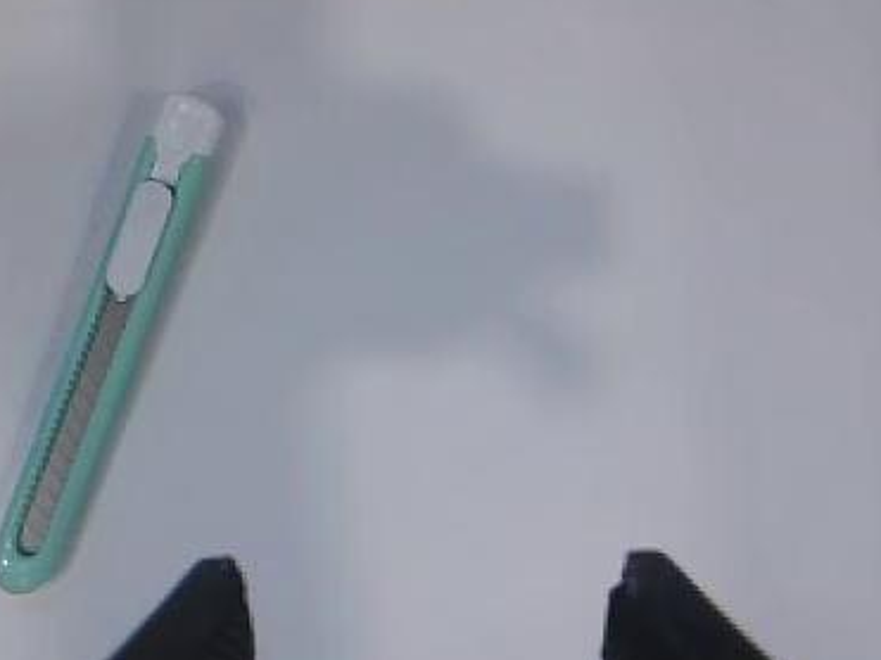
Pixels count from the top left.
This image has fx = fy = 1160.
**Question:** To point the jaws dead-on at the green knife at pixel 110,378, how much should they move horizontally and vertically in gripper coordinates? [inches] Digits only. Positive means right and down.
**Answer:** [-3, 2]

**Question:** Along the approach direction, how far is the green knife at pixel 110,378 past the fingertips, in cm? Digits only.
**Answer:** 16

